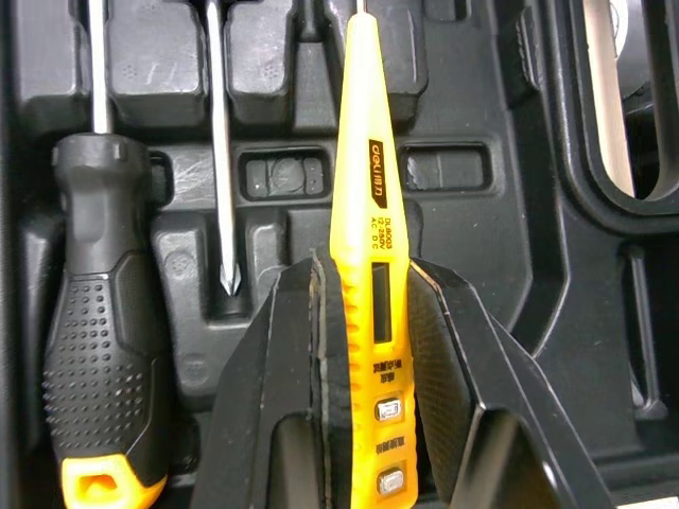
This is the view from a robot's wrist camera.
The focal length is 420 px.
1. What's the distance to point [256, 87] from the camera position? Use millimeters.
109
2. Which sits in front relative to the camera, the yellow tester screwdriver at [366, 212] or point [441, 200]?
yellow tester screwdriver at [366, 212]
3. What's the camera depth reading for the black-handled screwdriver at [101, 319]? Use millimeters.
95
4. Looking from the camera, how much further away is point [83, 89] than point [464, 284]? Use millimeters.
27
5. Determine the distance from point [584, 382] to the black-handled screwdriver at [101, 319]. Use millimeters.
129
6. Point [62, 193] and point [642, 300]: which one is nearer to the camera?
point [62, 193]
7. Estimate the distance from the camera to point [584, 382]. Use millimeters.
118
8. What's the as-the-crow-flies distance from point [464, 284] to the yellow tester screwdriver at [366, 212]? Use millimeters.
27
